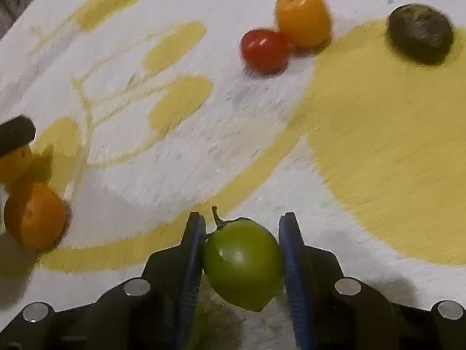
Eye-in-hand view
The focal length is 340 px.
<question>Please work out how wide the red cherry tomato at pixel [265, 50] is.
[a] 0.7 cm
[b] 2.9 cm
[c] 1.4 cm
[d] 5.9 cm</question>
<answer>[b]</answer>
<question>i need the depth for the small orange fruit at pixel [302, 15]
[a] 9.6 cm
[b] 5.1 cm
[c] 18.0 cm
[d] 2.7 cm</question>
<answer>[c]</answer>
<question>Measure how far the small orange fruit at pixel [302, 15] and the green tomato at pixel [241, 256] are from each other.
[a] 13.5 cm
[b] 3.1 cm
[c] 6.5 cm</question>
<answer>[a]</answer>
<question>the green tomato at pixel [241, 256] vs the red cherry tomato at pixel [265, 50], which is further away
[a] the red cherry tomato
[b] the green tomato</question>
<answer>[a]</answer>
